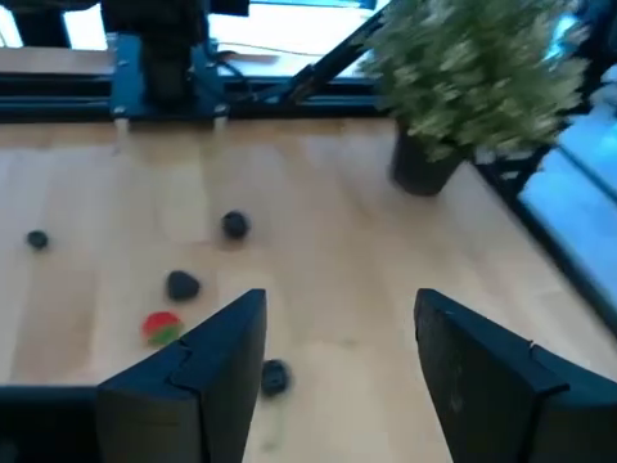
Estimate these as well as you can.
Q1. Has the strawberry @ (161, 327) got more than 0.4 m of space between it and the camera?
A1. No

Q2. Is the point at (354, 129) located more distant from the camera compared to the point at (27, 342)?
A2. Yes

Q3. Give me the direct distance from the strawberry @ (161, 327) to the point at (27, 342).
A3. 0.093 m

